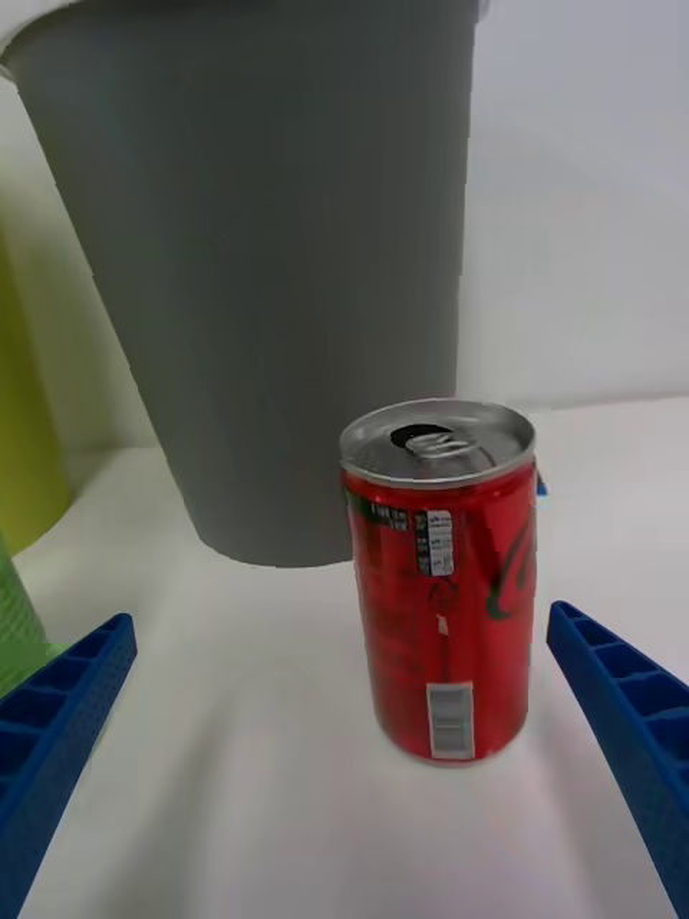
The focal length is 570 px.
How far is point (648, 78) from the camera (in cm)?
33.1
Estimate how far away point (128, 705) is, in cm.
21.6
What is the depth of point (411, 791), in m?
0.173
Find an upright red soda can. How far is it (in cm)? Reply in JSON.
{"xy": [442, 582], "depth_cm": 14.2}
